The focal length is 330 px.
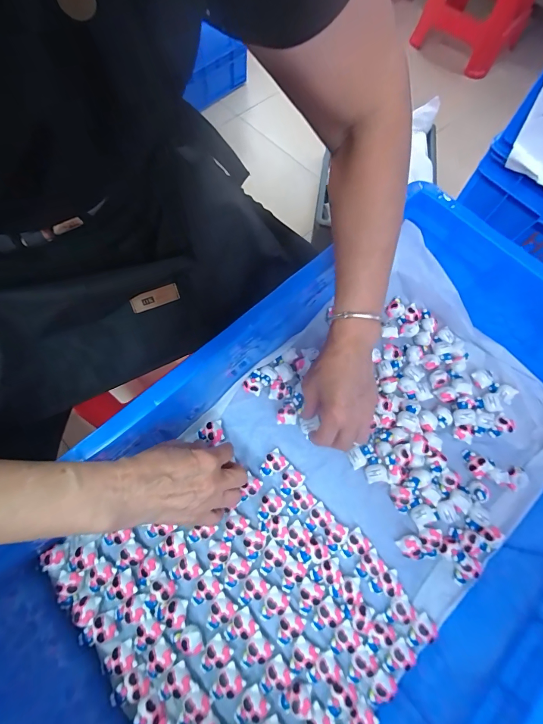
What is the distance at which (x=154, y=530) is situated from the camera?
1.252ft

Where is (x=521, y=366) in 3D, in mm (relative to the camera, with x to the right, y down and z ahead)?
(345, 6, 459)

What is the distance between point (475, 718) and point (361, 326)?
1.222 ft

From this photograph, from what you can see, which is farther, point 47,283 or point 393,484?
point 393,484

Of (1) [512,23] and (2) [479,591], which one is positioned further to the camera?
(1) [512,23]

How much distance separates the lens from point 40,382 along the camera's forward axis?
34.4 centimetres

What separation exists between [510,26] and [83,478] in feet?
8.32

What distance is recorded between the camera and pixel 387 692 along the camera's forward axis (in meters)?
0.33

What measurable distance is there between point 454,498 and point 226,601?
29.0 centimetres

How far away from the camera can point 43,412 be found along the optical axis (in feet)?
1.13

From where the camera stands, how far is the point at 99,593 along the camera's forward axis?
0.36 m

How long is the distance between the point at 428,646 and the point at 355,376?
30.0 cm

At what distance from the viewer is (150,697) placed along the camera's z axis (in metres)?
0.33

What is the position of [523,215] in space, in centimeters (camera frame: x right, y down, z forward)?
(43.3, -25.1, 57.0)

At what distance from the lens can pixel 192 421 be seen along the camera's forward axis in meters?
0.43

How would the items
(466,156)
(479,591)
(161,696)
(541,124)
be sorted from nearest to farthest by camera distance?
1. (161,696)
2. (479,591)
3. (541,124)
4. (466,156)

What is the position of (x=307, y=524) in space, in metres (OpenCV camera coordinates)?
(0.044, 0.195, 0.399)

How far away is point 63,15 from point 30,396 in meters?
0.31

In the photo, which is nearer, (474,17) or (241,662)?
(241,662)

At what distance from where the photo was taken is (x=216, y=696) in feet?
1.09

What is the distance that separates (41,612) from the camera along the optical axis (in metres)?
0.35

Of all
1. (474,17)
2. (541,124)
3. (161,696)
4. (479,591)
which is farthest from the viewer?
(474,17)

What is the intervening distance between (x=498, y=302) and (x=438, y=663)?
424mm
